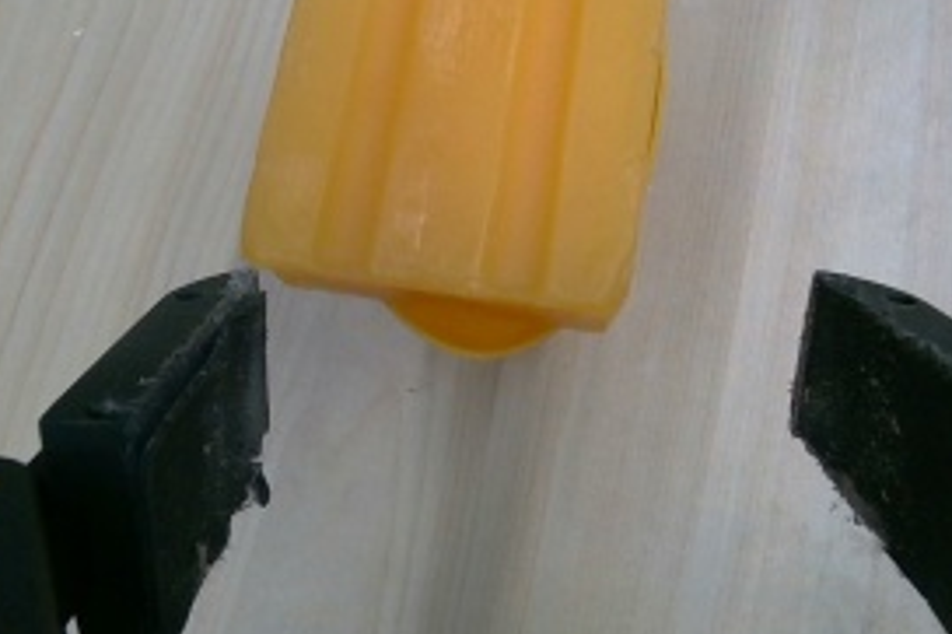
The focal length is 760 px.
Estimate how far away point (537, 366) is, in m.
0.21
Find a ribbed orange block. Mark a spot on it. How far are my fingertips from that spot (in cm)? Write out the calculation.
Where the fingertips would meet: at (530, 320), depth ≈ 11.4 cm
Ribbed orange block: at (453, 169), depth ≈ 13.3 cm
Ahead = object depth - fingertip depth = 13.3 - 11.4 = 1.9 cm
Right of the fingertips ≈ -1.2 cm
Down from the fingertips ≈ -2.5 cm
Straight-line distance = sqrt(ahead^2 + right^2 + down^2) = sqrt(1.9^2 + (-1.2)^2 + (-2.5)^2) = 3.4 cm
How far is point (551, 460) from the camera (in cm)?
20.6
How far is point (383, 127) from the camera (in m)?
0.14
